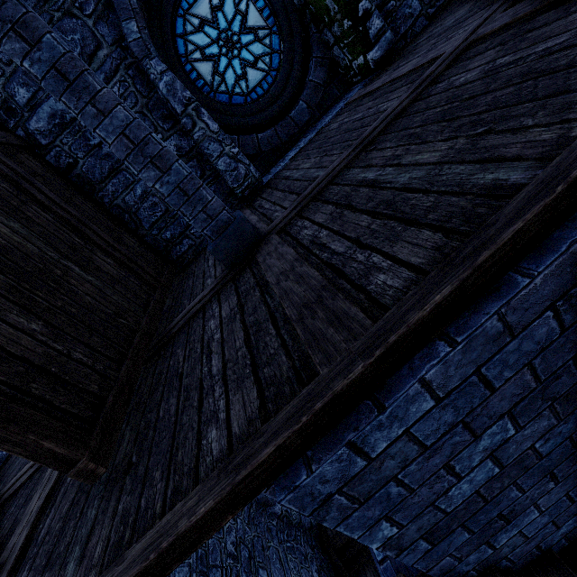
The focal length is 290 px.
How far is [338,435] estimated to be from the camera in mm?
1158

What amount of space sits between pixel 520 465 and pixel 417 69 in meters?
4.19

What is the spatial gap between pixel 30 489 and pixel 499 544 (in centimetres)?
431

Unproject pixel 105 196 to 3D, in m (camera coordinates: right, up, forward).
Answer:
(-3.22, 1.61, 5.08)

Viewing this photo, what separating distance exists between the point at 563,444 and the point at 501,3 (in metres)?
4.03

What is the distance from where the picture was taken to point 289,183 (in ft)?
14.0

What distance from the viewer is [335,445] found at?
1135mm

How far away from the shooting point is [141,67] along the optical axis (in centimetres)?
457

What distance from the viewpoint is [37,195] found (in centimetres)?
356

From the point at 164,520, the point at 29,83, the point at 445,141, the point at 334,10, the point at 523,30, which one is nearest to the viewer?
the point at 164,520

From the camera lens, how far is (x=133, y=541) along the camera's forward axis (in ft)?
4.53

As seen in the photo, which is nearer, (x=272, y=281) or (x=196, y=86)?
(x=272, y=281)

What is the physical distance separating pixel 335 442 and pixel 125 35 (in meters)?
6.05

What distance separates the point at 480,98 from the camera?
1962mm

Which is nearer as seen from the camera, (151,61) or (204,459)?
(204,459)

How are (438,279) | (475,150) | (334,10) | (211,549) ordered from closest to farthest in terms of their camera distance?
(438,279) → (475,150) → (334,10) → (211,549)

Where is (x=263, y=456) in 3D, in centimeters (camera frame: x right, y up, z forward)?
(-10, -67, 115)

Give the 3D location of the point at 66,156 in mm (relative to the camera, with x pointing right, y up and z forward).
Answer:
(-3653, 2171, 4742)

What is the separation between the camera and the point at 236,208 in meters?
5.69

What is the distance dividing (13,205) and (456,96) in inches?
174

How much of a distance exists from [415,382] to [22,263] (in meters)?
3.25

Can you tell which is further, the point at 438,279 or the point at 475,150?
the point at 475,150

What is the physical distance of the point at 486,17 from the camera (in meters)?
2.94
